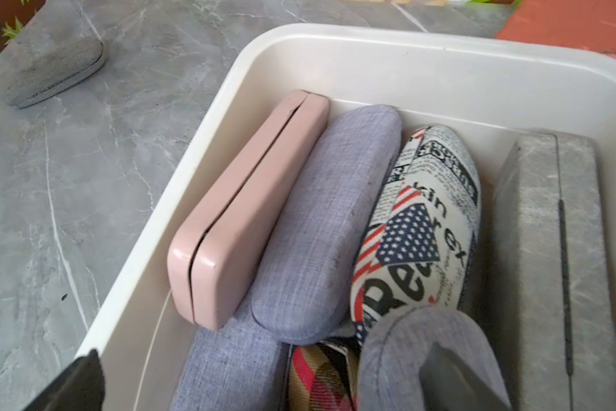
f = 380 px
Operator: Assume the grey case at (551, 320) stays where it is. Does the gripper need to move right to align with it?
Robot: Yes
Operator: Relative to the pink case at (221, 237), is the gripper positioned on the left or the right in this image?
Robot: Right
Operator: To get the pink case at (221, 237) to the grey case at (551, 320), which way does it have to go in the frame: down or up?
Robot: Down
